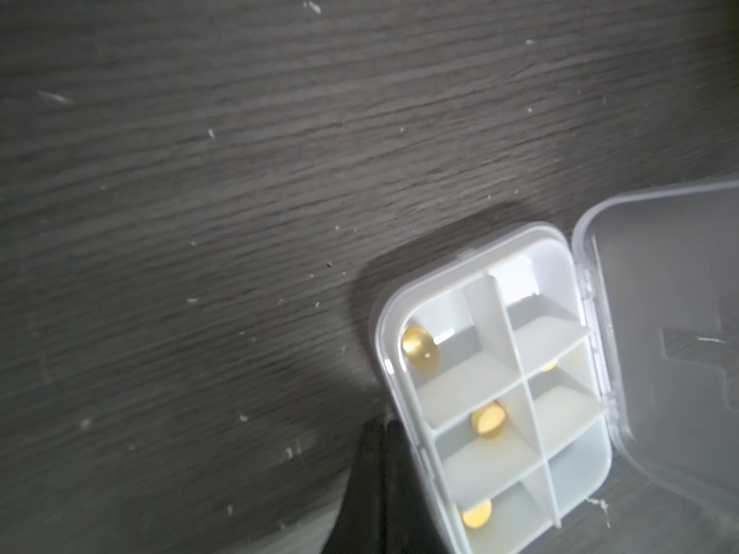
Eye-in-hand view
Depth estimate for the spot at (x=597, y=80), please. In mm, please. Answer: 104 millimetres
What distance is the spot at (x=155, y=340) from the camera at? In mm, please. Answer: 78 millimetres
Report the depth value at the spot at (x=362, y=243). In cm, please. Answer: 8.9 centimetres
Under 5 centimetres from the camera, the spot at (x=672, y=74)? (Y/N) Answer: N
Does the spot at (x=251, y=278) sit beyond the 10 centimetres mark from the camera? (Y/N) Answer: N
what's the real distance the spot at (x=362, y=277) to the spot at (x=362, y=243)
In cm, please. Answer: 0.9 centimetres
